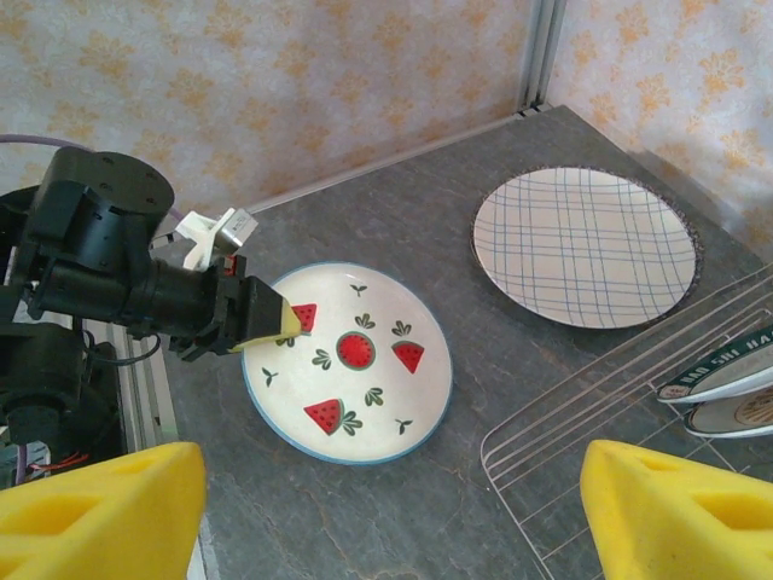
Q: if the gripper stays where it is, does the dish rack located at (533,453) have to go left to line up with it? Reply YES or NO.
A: YES.
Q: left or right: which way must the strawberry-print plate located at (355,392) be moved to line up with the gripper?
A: Right.
